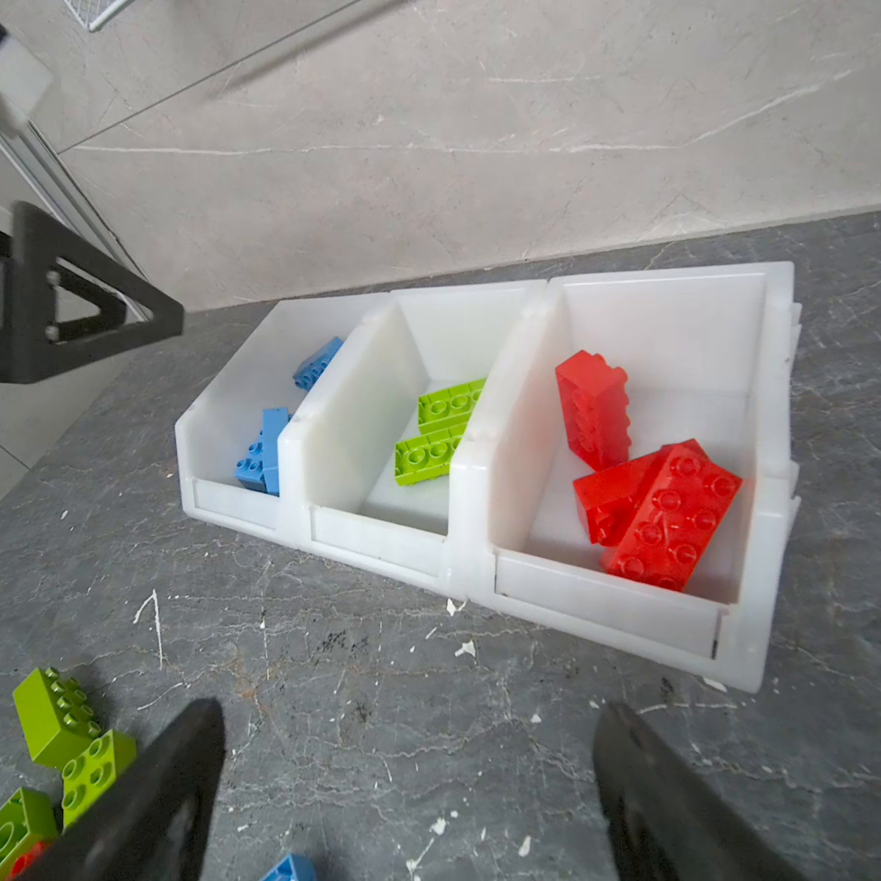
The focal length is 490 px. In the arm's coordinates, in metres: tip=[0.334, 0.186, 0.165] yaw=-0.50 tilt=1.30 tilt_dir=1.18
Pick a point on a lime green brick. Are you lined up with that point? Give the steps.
Lime green brick: pixel (110, 754)
Where the gripper would land if lowered vertically: (542, 864)
Offset right in the picture ≈ -0.229 m
Offset up in the picture ≈ 0.056 m
Picture right, in the arm's axes = (cos(yaw), sin(yaw)) = (cos(-0.50), sin(-0.50)) = (0.878, -0.479)
Picture up, in the arm's axes = (-sin(yaw), cos(yaw)) = (0.479, 0.878)
Move = offset right × picture right + offset up × picture up = -0.229 × (0.878, -0.479) + 0.056 × (0.479, 0.878) = (-0.174, 0.159) m
Goal = tip + move = (0.334, 0.186) + (-0.174, 0.159) = (0.160, 0.345) m
Length of the move = √((-0.174)² + 0.159²) = 0.236 m
Lined up (within 0.02 m)? 0.236 ≥ 0.02, so no
